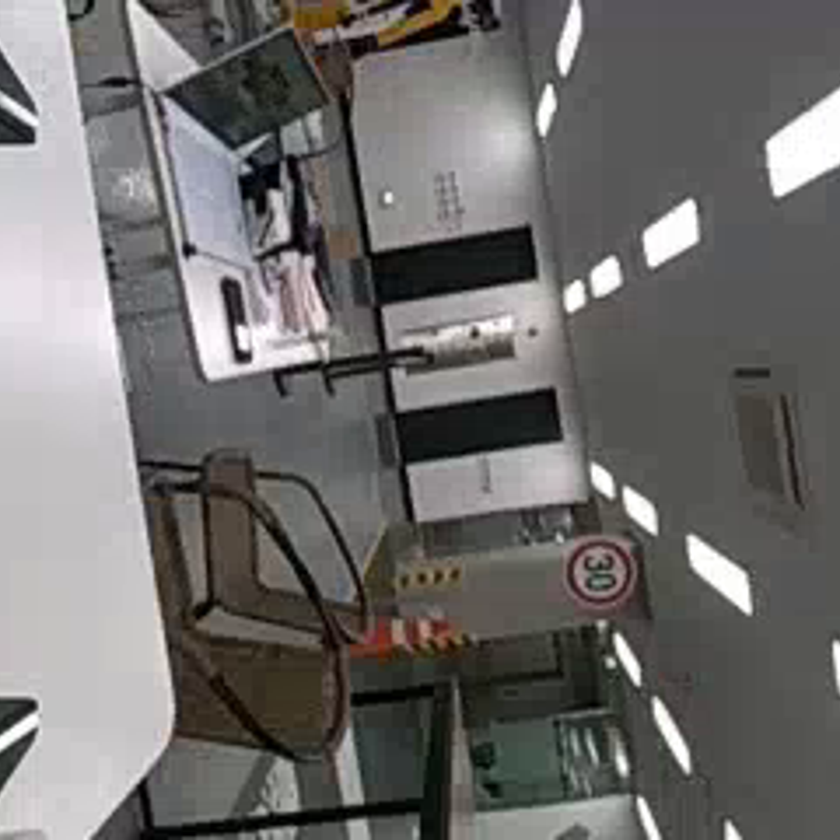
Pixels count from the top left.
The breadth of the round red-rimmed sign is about 0.4 meters.
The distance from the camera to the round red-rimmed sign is 4.8 meters.
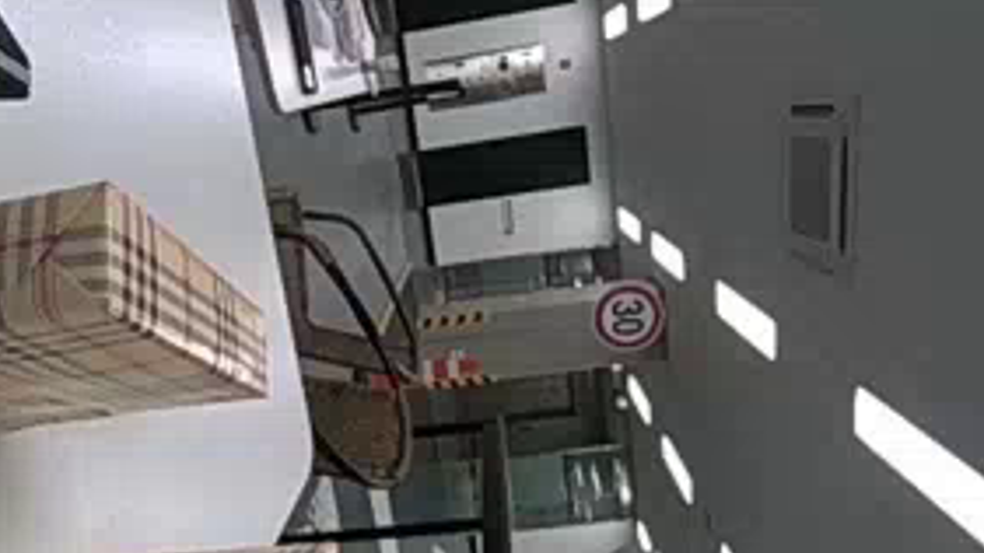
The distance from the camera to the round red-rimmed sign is 4.9 meters.
